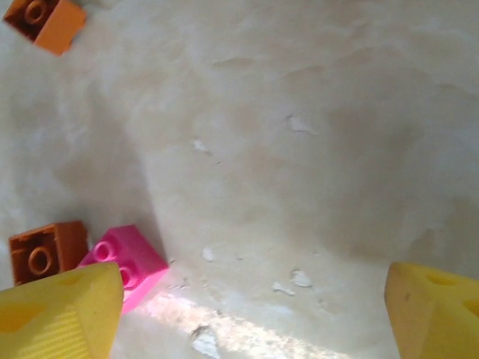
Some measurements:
(1) In the camera's image, would moving the pink lego at x=122, y=246 straight to the left head it toward the orange-brown lego at x=40, y=14?
Solution: Yes.
(2) A robot computes the horizontal offset from the orange-brown lego at x=40, y=14 to the pink lego at x=122, y=246 in image pixels, with x increasing rightward. Is that offset negative or positive?
Solution: Positive.
